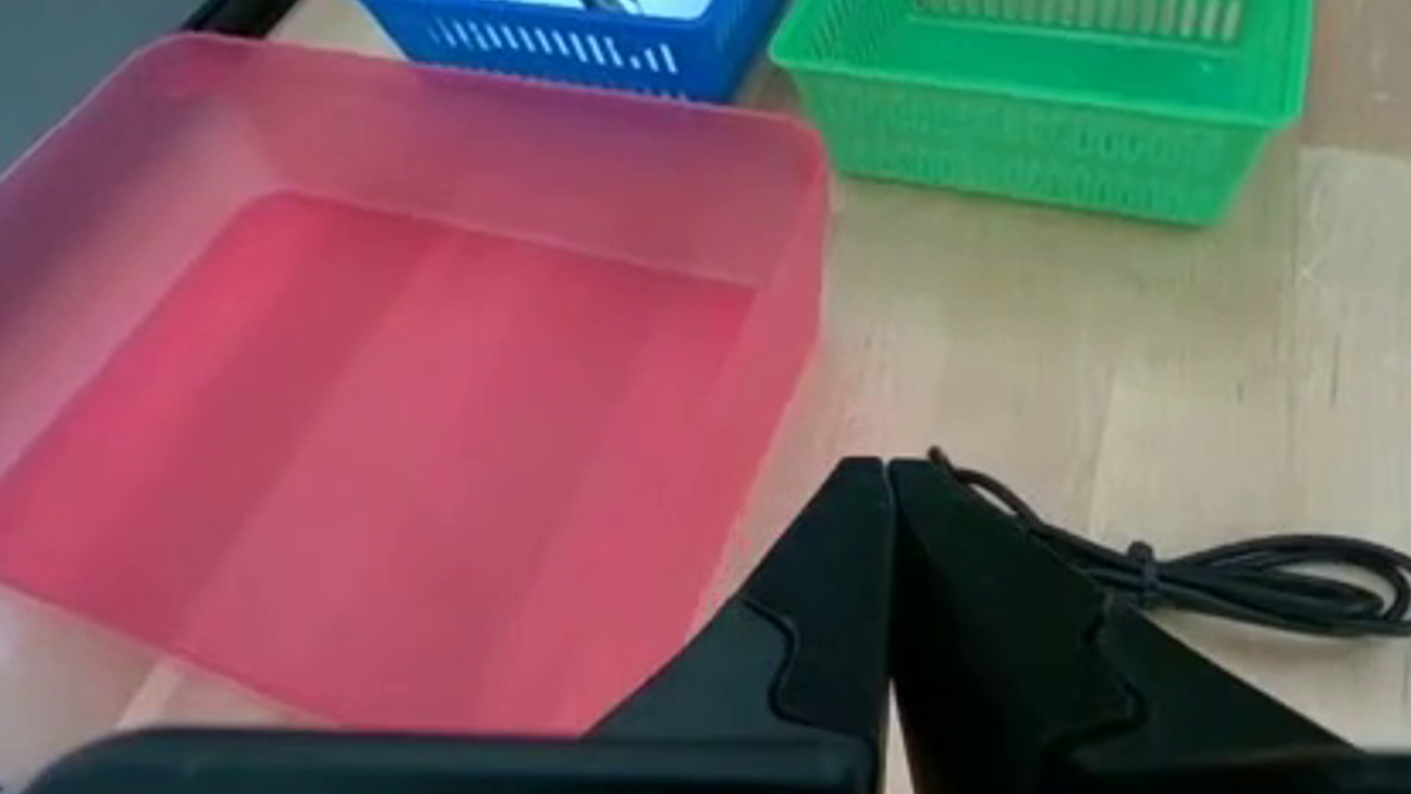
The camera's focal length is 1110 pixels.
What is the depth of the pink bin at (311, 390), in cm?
35.4
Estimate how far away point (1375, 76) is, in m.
0.379
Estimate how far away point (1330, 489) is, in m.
0.285
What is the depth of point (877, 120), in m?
0.347
